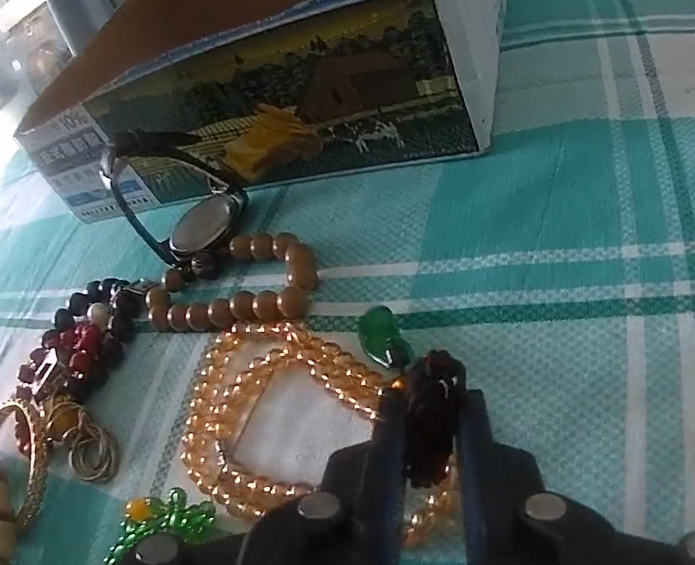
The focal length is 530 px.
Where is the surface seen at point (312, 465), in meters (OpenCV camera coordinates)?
(-0.012, 0.057, 0.158)

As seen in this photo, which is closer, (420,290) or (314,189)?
(420,290)

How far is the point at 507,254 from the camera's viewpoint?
0.586 ft

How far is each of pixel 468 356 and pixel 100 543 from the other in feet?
0.512

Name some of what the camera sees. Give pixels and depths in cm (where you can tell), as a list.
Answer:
- black watch [199, 220]: 25.2 cm
- green pendant [385, 338]: 16.8 cm
- amber bead necklace [233, 409]

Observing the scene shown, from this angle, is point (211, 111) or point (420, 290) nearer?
point (420, 290)

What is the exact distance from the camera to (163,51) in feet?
1.335

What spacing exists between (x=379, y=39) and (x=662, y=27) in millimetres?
173

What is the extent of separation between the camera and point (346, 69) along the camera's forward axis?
19.7cm

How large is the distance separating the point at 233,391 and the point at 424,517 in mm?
84

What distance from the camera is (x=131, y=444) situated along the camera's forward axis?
19.3cm

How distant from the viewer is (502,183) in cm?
20.1

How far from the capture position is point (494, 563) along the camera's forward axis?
65 millimetres

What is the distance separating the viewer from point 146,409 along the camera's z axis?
0.202m

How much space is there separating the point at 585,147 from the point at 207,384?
17.7cm

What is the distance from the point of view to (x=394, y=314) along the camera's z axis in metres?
0.183

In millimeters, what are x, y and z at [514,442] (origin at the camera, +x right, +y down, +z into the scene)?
(46, 45, 137)
